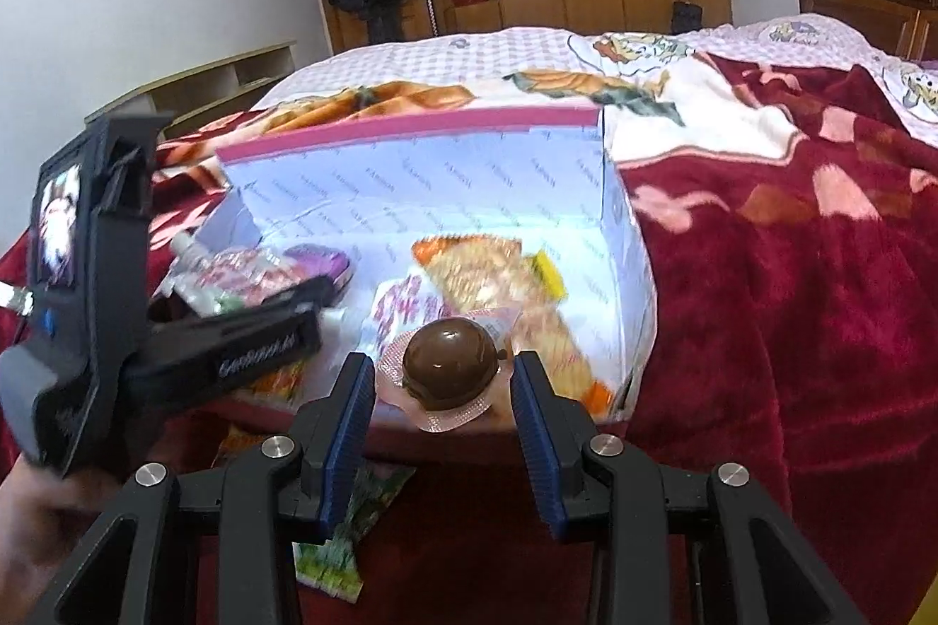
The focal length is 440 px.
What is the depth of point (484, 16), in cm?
271.3
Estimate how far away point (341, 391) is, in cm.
9.7
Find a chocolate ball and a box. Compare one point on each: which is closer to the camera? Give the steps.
Chocolate ball: pixel (450, 362), depth ≈ 11.2 cm
Box: pixel (367, 187), depth ≈ 29.4 cm
Depths: 11.2 < 29.4
Closer to the camera: chocolate ball
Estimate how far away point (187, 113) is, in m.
1.41
